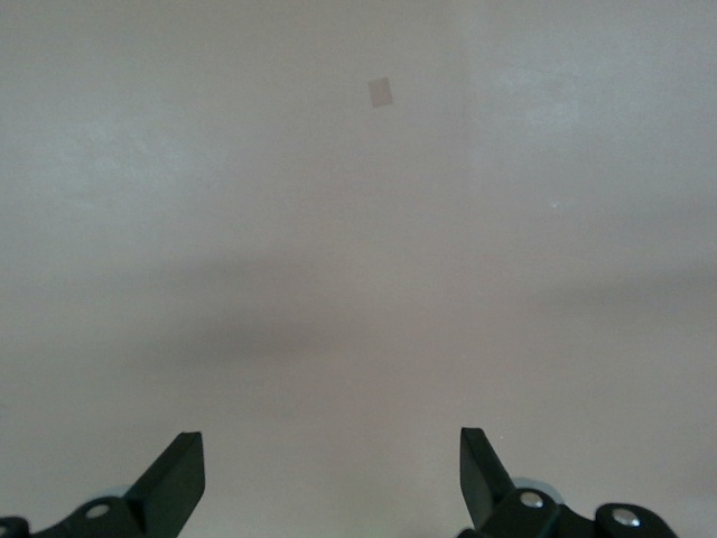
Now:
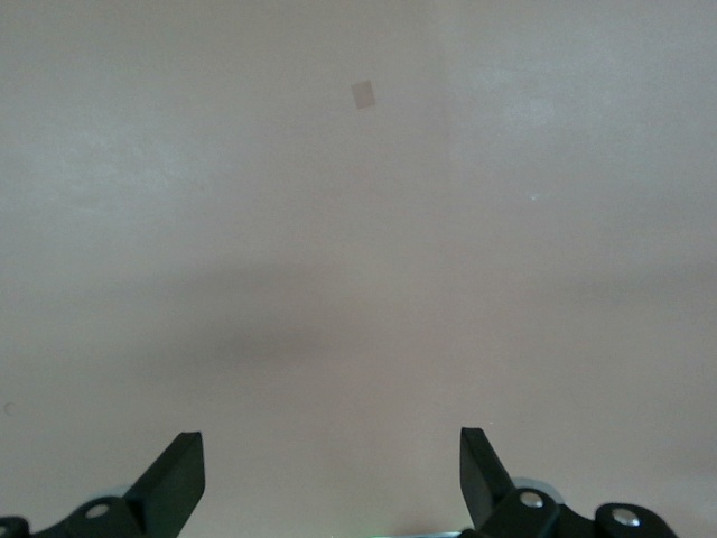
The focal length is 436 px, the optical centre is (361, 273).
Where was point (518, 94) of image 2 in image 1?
[542, 97]
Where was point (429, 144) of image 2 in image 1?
[448, 146]
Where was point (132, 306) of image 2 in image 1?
[131, 307]
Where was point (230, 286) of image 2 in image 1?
[234, 288]
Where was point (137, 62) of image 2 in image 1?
[142, 51]
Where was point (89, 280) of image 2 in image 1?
[86, 279]
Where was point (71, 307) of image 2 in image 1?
[67, 306]
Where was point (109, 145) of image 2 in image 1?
[111, 137]
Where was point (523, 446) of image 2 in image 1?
[534, 461]
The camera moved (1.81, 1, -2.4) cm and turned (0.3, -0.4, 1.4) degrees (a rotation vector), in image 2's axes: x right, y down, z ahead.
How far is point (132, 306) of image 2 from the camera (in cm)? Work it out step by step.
In image 1: (131, 307)
Lens distortion: small
With the camera's turn undone = (131, 307) rotated by (-0.3, 0.4, -1.4) degrees = (136, 315)
Shift in y = 315 − 306 = 9 px, too small to triangulate
Depth ≈ 60.1 cm
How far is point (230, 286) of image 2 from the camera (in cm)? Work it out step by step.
In image 1: (234, 288)
Lens distortion: small
With the camera's turn undone = (234, 288) rotated by (-0.3, 0.4, -1.4) degrees = (238, 293)
Shift in x = 238 − 230 = 8 px, too small to triangulate
Depth ≈ 58.8 cm
